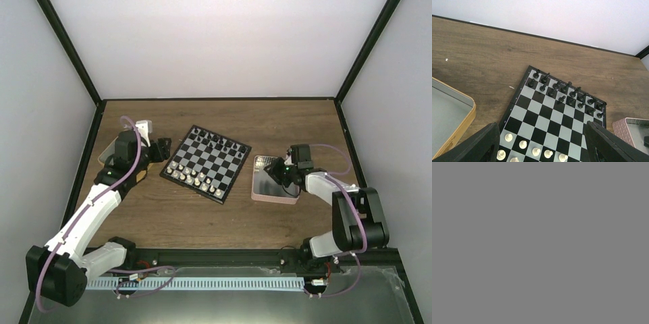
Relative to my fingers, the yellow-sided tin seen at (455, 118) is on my left.
